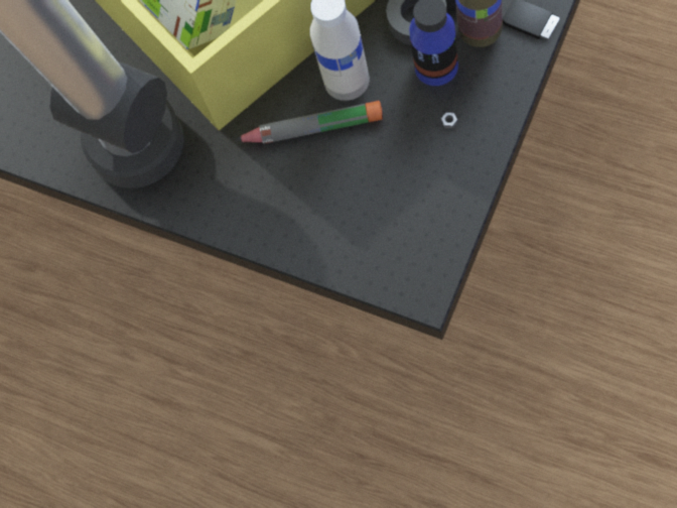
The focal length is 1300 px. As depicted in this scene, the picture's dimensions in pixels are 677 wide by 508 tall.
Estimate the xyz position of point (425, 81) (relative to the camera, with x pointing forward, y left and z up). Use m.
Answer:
(1.272, -0.085, 0.169)

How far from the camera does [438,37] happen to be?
119.8 cm

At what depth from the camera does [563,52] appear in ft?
7.538

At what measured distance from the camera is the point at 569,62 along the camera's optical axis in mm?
2289

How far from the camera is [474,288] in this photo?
216.8 cm

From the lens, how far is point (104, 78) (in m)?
1.118

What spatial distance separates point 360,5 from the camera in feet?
4.274

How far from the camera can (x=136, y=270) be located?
2.256 metres

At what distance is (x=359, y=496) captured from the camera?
207.2 centimetres

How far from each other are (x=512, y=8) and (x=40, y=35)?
495mm

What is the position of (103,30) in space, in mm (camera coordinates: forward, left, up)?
(1345, 244, 232)

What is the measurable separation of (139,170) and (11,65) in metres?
0.214

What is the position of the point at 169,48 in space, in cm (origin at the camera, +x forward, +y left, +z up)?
(118.8, 15.5, 18.8)

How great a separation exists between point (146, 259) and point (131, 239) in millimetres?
49

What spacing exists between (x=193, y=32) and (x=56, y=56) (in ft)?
0.828

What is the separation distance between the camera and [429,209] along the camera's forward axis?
1231 mm
